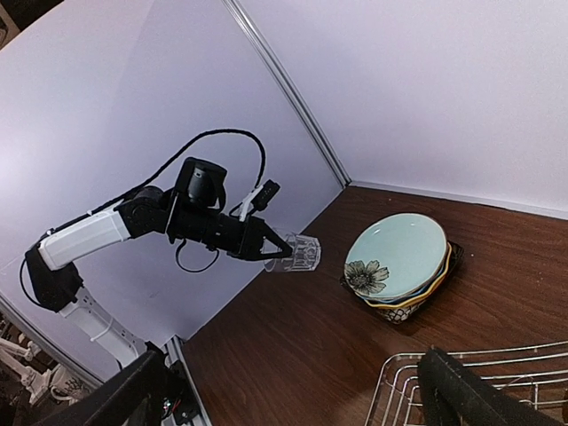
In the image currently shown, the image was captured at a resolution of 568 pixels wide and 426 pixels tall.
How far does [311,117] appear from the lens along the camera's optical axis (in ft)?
2.904

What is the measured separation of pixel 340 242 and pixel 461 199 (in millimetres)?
311

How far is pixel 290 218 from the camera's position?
92.1cm

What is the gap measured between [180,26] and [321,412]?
36.38 inches

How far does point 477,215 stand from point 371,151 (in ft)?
1.129

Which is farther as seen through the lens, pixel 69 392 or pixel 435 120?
pixel 69 392

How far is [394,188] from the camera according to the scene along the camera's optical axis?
787 millimetres

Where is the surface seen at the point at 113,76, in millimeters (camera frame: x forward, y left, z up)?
(610, 435, 333)

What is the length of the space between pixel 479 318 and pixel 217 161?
695 millimetres

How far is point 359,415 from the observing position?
1.213 ft

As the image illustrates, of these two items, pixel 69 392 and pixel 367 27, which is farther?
pixel 69 392

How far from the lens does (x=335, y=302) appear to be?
59.4cm

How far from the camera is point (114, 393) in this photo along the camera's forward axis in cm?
6.1

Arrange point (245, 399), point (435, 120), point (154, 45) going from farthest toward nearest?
point (154, 45) → point (435, 120) → point (245, 399)

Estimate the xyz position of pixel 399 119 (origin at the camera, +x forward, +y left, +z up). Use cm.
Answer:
(62.9, -25.2, 20.7)

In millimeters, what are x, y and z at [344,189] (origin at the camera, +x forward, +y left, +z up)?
(925, -176, 67)

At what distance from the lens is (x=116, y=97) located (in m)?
0.625

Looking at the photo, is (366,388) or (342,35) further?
(342,35)

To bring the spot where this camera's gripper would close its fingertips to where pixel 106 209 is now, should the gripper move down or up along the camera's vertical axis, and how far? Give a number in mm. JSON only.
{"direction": "up", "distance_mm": 56}

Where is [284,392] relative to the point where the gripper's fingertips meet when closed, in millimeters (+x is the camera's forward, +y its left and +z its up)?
(382, 8, -272)

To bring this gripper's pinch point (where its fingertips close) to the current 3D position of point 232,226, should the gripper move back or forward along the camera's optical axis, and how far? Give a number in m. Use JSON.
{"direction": "forward", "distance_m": 0.377}

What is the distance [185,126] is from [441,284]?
0.683 meters

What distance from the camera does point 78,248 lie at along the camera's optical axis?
15.76 inches

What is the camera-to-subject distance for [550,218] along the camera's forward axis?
41.2 cm

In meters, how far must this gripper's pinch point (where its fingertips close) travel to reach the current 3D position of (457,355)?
0.398

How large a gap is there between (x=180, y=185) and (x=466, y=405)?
0.438m

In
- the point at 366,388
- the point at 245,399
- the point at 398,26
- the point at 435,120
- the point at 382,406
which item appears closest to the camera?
the point at 382,406
